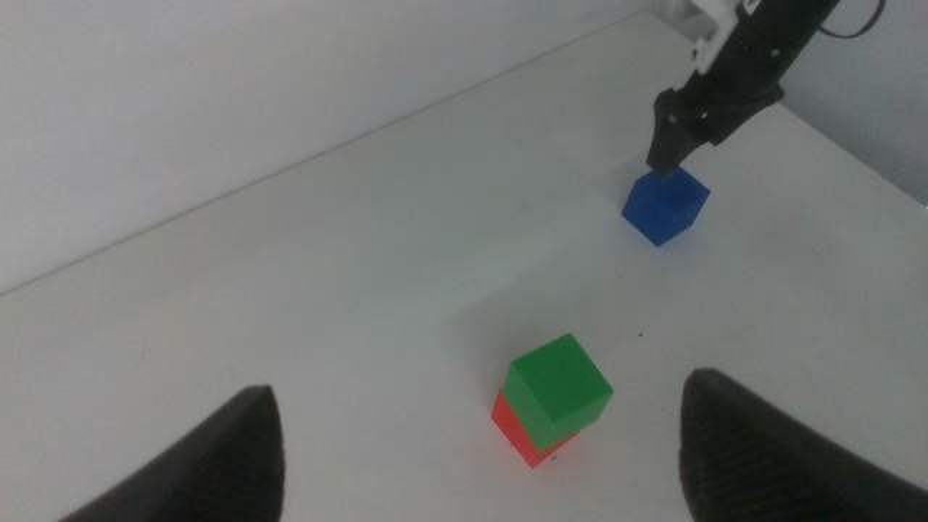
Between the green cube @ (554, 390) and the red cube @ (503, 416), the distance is 8 centimetres.
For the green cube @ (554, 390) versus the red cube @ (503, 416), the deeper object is the red cube.
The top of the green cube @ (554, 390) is 11 centimetres above the table.
